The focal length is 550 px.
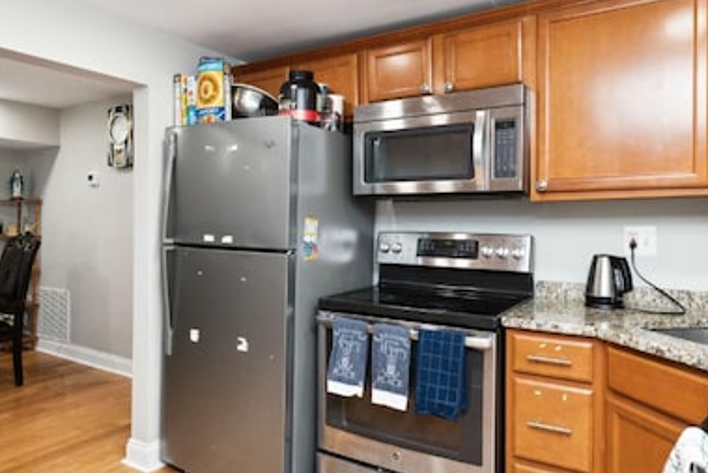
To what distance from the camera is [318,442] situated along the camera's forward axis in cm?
239

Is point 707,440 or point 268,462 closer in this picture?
point 707,440

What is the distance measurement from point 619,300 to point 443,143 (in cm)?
94

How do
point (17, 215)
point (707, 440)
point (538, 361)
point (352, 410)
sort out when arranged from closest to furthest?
point (707, 440) → point (538, 361) → point (352, 410) → point (17, 215)

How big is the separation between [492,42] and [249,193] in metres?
1.19

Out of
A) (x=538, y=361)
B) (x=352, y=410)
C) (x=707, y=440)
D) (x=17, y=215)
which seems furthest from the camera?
(x=17, y=215)

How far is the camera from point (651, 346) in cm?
167

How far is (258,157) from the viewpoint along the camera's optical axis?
90.4 inches

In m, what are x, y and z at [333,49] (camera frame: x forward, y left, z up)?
(2.64, 0.11, 0.91)

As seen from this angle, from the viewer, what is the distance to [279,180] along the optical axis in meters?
2.25

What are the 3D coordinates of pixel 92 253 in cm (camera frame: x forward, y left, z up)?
(453, 226, -14)

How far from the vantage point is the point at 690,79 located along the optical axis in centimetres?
198

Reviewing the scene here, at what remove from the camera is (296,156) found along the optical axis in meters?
2.25

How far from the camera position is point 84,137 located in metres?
4.59

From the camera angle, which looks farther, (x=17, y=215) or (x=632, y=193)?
(x=17, y=215)

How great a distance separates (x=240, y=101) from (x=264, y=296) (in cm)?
97

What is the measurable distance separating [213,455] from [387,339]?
1040 millimetres

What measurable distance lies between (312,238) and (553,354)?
105 cm

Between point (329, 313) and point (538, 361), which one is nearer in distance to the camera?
point (538, 361)

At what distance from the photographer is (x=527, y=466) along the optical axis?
200 cm

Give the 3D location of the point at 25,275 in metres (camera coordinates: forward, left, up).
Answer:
(3.79, 2.40, -0.28)

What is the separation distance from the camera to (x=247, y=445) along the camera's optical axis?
238cm

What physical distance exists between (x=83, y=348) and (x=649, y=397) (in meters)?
4.37
